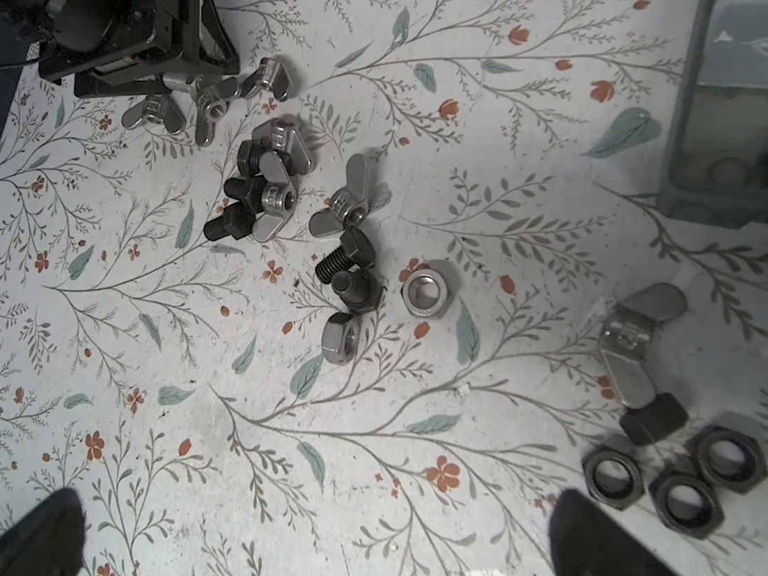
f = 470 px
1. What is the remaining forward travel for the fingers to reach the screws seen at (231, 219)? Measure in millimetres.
About 215 millimetres, forward only.
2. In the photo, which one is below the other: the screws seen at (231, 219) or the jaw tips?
The jaw tips appear below the screws seen at (231, 219) in the photo.
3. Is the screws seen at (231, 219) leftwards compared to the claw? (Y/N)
Y.
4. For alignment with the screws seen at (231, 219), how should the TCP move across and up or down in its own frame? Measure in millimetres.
Move the gripper 52 millimetres to the left and 33 millimetres down.
